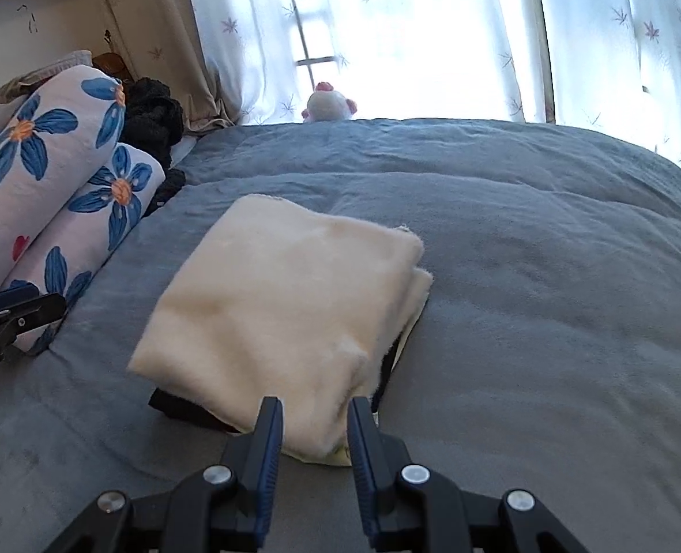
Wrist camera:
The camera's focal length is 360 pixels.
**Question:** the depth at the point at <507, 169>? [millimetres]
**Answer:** 672 millimetres or so.

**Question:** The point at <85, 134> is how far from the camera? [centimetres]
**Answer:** Looks like 55.3 centimetres.

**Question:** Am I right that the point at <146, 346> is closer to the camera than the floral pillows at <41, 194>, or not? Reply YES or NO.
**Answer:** YES

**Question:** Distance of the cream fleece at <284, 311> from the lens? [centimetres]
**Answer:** I'd estimate 35.9 centimetres.

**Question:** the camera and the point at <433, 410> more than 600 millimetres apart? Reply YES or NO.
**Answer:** NO

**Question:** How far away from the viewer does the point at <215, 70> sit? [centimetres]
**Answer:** The depth is 103.8 centimetres.

